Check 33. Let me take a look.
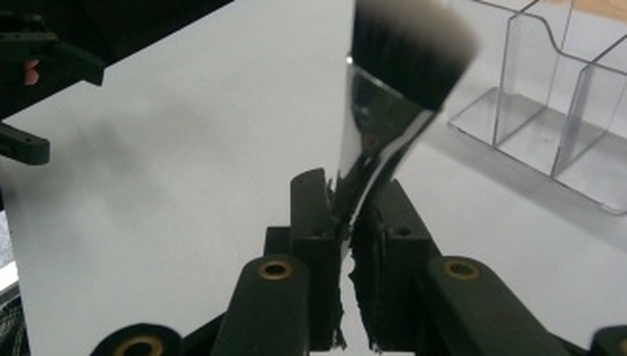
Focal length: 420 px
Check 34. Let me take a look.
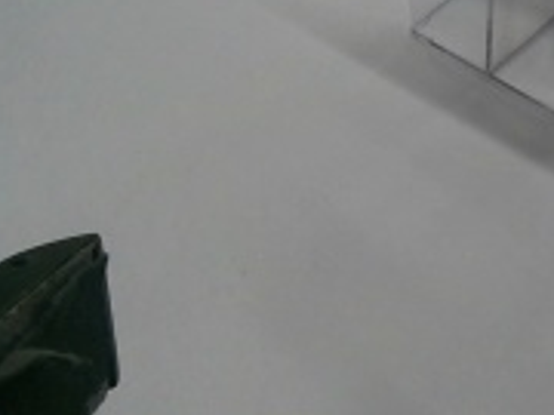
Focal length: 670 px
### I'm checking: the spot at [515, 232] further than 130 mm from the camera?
Yes

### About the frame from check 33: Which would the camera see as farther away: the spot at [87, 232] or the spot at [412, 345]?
The spot at [87, 232]

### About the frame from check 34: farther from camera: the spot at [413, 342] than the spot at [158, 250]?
No

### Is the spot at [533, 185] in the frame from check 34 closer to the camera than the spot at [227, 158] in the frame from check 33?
Yes

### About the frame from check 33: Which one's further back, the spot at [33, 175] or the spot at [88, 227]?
The spot at [33, 175]

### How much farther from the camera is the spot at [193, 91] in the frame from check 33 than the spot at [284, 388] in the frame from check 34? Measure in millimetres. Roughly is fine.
231 mm

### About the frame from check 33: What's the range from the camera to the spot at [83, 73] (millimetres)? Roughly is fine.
343 mm

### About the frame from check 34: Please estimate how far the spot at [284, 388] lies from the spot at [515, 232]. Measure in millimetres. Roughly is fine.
87 mm

